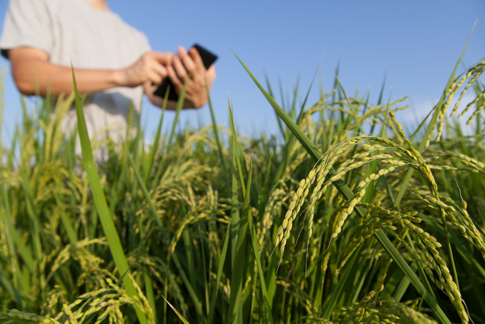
The spot at column 146, row 72 is how far from the camera? Round it. Depth: 66 centimetres.
Depth to the black smartphone, please. Round it. I'd estimate 73 centimetres.
How far from the camera would you say the spot at column 60, row 76 is? Round it. Its depth is about 67 centimetres.
